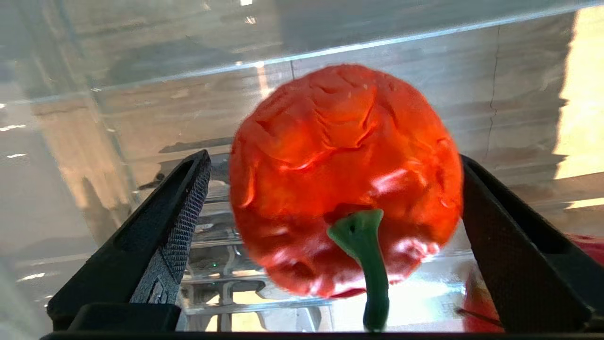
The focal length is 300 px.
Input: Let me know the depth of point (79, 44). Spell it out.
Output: Eighteen centimetres
